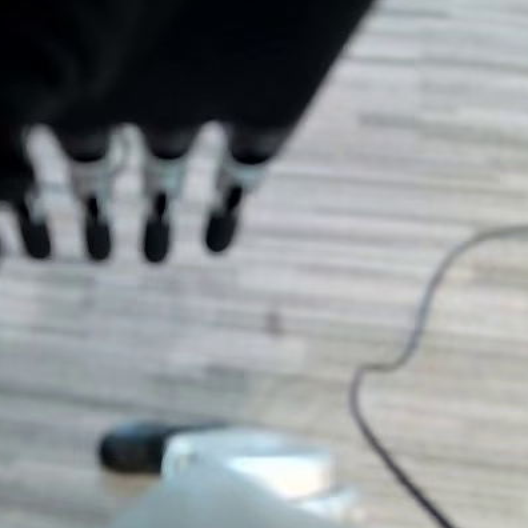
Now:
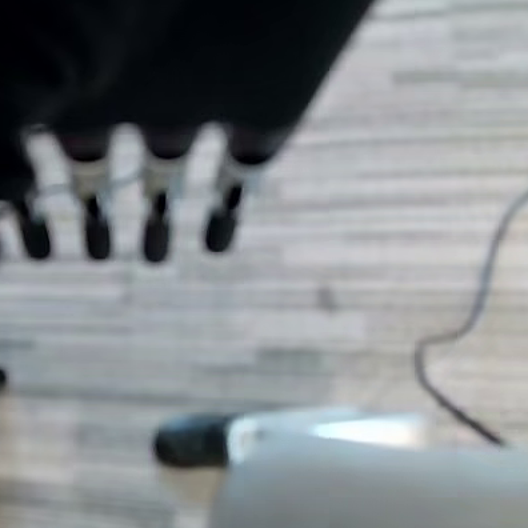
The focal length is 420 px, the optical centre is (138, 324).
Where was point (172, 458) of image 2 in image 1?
[115, 462]
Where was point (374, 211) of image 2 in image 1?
[327, 245]
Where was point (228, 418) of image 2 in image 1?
[171, 430]
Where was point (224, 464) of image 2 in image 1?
[163, 473]
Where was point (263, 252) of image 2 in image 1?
[221, 273]
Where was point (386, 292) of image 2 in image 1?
[329, 323]
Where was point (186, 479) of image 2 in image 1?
[125, 484]
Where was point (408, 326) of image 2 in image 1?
[346, 356]
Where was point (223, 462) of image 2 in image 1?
[162, 470]
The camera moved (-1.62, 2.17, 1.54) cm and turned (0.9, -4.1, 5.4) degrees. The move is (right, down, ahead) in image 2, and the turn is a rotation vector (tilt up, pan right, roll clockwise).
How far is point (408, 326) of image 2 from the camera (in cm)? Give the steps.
In image 1: (346, 356)
Lens distortion: small
Corrected for the turn = (346, 356) rotated by (-0.9, 4.1, -5.4) degrees = (388, 342)
Disparity in x = 388 - 408 = -20 px
Pixels from centre = 388 - 138 = 250 px
Depth = (focal length * move right - pixels from centre * move ahead) / disparity = (420 * (-1.62) - 250 * 1.54) / (-20) = (-680.4 - 385) / (-20) = -1065.4 / (-20) = 53.3 cm
